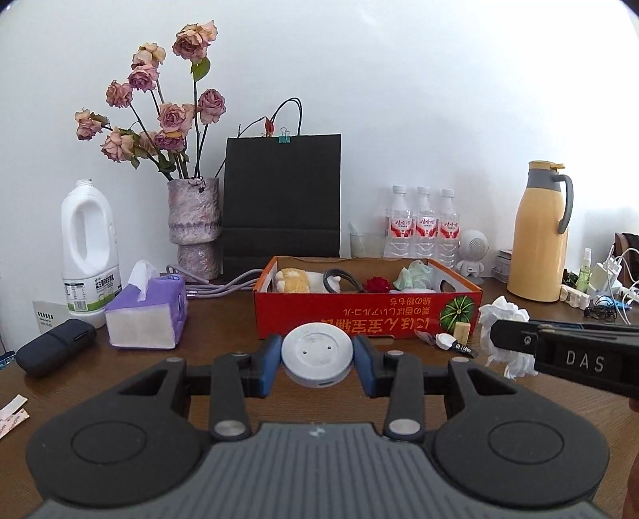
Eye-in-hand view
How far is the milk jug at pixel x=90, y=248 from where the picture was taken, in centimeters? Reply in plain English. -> The milk jug at pixel x=90, y=248 is at a depth of 39.4 centimeters.
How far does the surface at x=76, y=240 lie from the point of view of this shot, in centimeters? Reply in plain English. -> The z-distance from the camera to the surface at x=76, y=240 is 35.7 centimeters.
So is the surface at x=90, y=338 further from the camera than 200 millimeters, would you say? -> yes
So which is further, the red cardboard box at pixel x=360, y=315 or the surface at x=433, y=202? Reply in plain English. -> Between the red cardboard box at pixel x=360, y=315 and the surface at x=433, y=202, the more distant from the lens is the surface at x=433, y=202.
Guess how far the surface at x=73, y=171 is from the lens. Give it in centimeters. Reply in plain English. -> From the lens, the surface at x=73, y=171 is about 69.1 centimeters away.
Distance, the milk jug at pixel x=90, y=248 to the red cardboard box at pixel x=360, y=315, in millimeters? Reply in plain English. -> As the crow flies, the milk jug at pixel x=90, y=248 to the red cardboard box at pixel x=360, y=315 is 449 millimeters.
